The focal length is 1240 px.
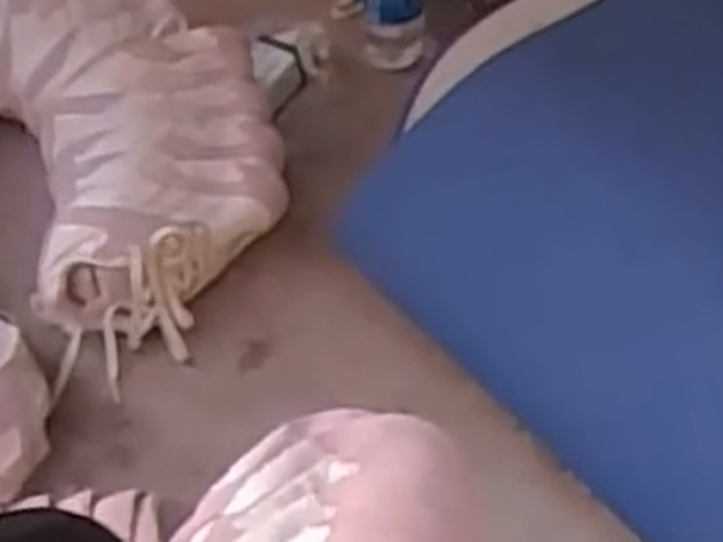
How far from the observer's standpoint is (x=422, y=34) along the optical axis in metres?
1.191

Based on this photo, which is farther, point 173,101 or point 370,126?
point 370,126

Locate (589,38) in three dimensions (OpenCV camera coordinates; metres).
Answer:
(0.172, -0.177, 0.952)

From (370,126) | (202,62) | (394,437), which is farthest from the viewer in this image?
(370,126)

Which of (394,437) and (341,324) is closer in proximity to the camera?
(394,437)

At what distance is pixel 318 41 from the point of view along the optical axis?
114.5 cm

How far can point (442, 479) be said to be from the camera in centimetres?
54.5

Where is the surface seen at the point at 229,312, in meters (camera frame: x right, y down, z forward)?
(-0.110, 0.035, 1.036)

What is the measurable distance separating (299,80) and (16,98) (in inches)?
10.51

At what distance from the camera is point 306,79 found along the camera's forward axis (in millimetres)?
1183

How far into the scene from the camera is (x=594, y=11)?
0.926 m

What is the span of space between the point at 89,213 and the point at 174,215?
0.243ft

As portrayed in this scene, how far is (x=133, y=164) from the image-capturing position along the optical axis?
0.993 m

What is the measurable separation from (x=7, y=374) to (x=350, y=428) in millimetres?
439

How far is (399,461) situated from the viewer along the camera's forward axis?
558mm

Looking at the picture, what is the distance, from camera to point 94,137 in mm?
1044

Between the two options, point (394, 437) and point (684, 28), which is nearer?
point (394, 437)

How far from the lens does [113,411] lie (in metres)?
1.001

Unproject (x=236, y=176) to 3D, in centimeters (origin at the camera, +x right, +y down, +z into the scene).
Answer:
(-10.2, -7.7, 101.1)

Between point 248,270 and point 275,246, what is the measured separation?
0.101ft

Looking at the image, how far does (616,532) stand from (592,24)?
0.376 m

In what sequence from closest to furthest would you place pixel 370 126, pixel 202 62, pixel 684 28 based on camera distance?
pixel 684 28 < pixel 202 62 < pixel 370 126

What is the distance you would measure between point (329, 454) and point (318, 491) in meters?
0.028
